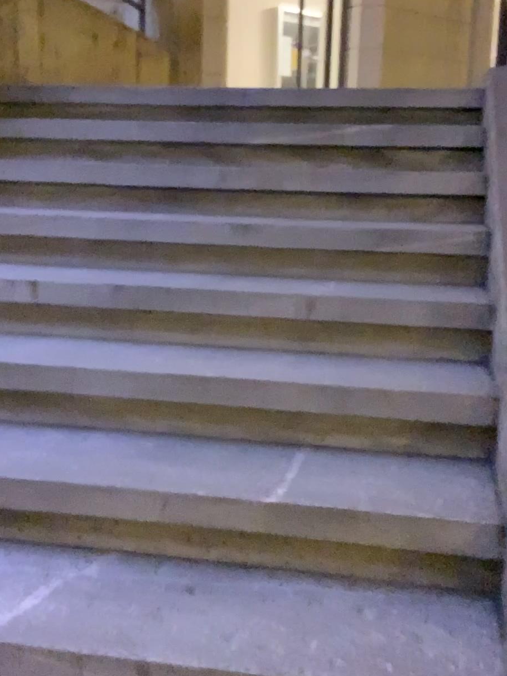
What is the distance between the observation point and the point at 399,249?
2539 millimetres

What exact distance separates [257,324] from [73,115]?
1466 mm

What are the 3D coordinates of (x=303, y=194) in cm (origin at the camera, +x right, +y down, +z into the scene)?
(16, -46, 286)

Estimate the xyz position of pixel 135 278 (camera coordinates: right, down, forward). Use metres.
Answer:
(-0.31, -0.16, 2.36)

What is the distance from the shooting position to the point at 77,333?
230 centimetres

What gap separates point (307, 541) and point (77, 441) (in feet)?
1.86

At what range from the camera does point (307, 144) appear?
3.04 m

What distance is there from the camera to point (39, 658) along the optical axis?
56.3 inches

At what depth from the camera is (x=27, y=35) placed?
13.1 ft

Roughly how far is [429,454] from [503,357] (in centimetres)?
26

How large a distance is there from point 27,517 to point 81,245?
1096mm

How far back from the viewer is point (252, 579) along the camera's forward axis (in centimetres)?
166

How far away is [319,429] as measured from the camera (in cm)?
200

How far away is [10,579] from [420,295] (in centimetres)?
120

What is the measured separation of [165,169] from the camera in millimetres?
2910

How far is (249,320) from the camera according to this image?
2.34 metres

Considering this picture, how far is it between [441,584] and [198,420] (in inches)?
26.4

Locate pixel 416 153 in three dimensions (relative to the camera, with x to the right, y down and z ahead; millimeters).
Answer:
(530, -602, 2916)
